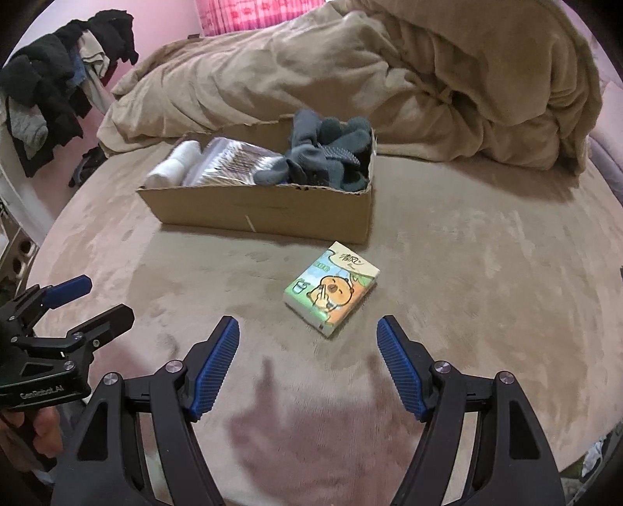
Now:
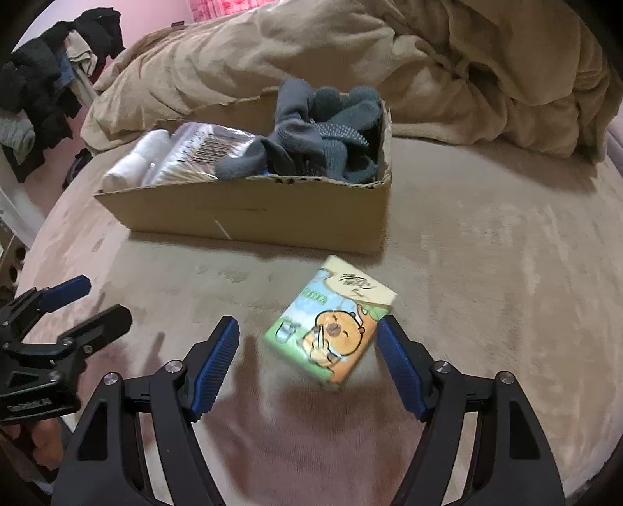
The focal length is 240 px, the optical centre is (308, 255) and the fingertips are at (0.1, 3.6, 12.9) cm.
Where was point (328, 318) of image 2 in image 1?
[329, 280]
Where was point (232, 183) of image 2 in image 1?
[265, 188]
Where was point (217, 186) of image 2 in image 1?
[252, 189]
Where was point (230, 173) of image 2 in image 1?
[266, 181]
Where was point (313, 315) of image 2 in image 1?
[319, 278]
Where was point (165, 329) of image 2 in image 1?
[200, 298]
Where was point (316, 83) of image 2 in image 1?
[322, 112]
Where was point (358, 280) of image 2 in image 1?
[352, 258]
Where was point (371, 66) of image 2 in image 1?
[366, 97]
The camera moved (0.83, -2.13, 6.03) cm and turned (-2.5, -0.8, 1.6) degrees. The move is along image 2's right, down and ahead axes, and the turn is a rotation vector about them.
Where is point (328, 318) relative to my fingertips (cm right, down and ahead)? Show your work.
In image 1: (329, 280)
Lens distortion: small
Corrected for the turn = (329, 280) rotated by (2.5, 0.8, -1.6) degrees = (333, 269)
Disparity in y = 269 - 318 = -49 px
Pixels from centre = 269 - 255 = 14 px
Depth = (focal length * move down - pixels from centre * move ahead) / disparity = (240 * (-2.13) - 14 * 6.03) / (-49) = (-511.2 - 84.42) / (-49) = -595.62 / (-49) = 12.2 cm
Right of the camera: about 1.1 cm
Down from the camera: about 3.3 cm
Offset = (right, down, depth) - fingertips = (1.1, 3.3, 12.2) - (0.1, 3.6, 12.9) = (1.0, -0.3, -0.7) cm
Between the fingers? yes
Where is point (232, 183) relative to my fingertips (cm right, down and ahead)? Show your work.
In image 1: (265, 188)
Lens distortion: too large to triangulate
Estimated depth: about 12.1 cm
Right of the camera: about -4.1 cm
Down from the camera: about -3.8 cm
Offset = (right, down, depth) - fingertips = (-4.1, -3.8, 12.1) - (0.1, 3.6, 12.9) = (-4.2, -7.4, -0.8) cm
Between the fingers? no
